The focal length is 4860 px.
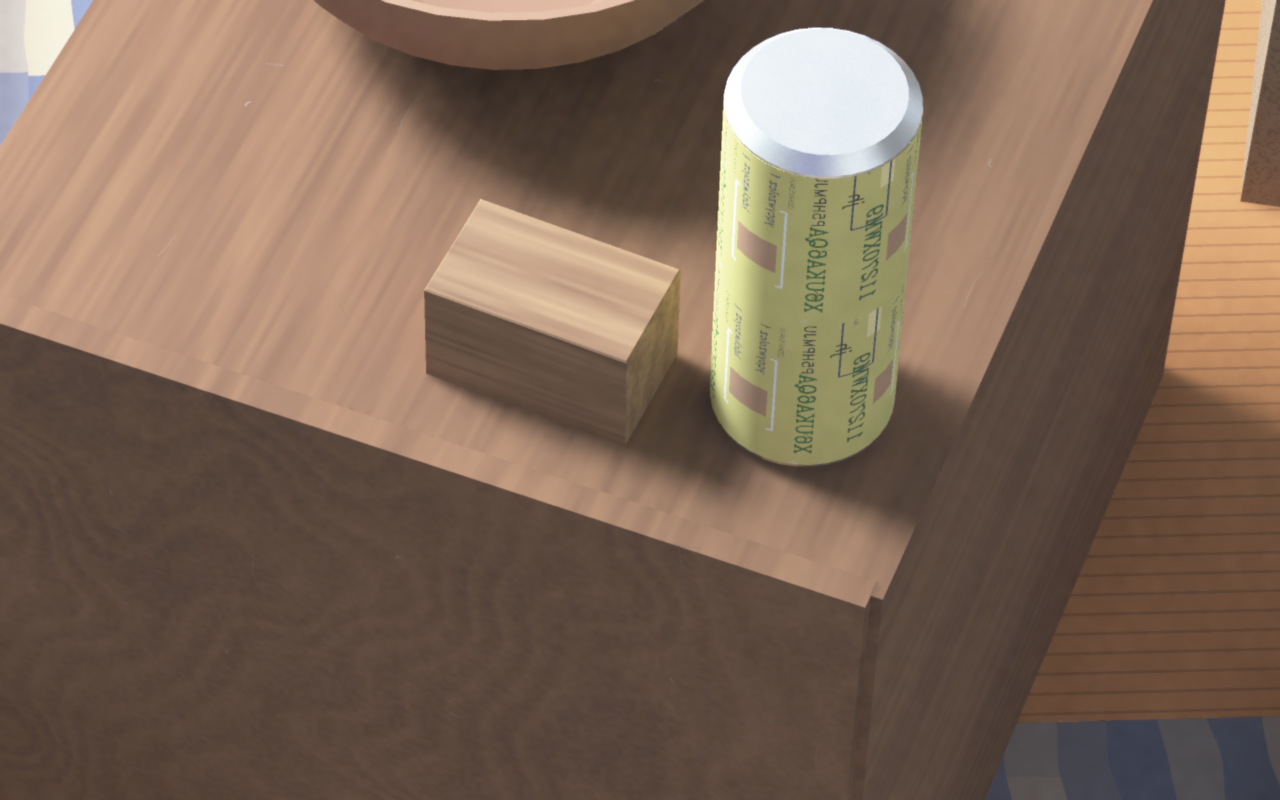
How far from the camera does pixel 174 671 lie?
1.520m

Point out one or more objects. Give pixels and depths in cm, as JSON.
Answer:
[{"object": "block", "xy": [552, 321], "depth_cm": 136.7}]

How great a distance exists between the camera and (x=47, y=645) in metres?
1.537

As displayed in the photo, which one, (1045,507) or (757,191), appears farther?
(1045,507)

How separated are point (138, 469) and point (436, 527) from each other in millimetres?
98

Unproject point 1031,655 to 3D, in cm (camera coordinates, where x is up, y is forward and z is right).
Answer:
(-9.0, 171.2, 13.8)

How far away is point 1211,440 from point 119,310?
540mm

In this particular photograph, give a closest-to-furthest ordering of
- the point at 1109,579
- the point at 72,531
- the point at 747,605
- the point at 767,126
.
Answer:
1. the point at 767,126
2. the point at 747,605
3. the point at 72,531
4. the point at 1109,579

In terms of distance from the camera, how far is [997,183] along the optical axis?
1.453 m

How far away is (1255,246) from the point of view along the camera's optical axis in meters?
1.871

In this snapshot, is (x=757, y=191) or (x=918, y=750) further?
(x=918, y=750)

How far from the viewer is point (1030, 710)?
1735 millimetres

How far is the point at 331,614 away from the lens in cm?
146.1

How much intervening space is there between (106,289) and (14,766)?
244 millimetres

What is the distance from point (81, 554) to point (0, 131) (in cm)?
44.1

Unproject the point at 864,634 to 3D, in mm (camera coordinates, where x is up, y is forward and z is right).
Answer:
(-66, 1368, 63)

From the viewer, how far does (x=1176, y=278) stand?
177.7cm

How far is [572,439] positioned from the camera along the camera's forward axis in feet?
4.559
